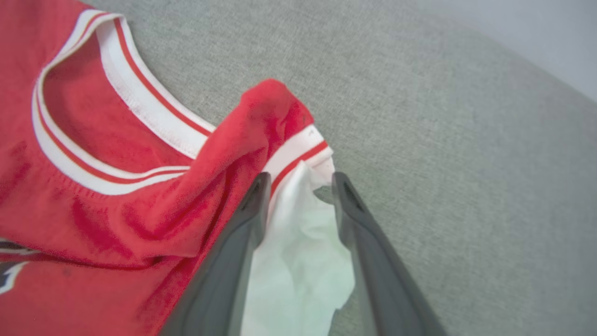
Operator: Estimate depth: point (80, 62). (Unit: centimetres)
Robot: ~13.1 cm.
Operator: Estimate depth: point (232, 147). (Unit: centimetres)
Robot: ~10.9 cm.
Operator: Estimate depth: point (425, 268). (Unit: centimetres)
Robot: ~13.4 cm.
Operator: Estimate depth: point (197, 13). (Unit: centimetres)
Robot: ~15.4 cm.
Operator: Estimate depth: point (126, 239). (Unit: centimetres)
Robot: ~10.7 cm.
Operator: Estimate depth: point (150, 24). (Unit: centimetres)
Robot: ~14.7 cm.
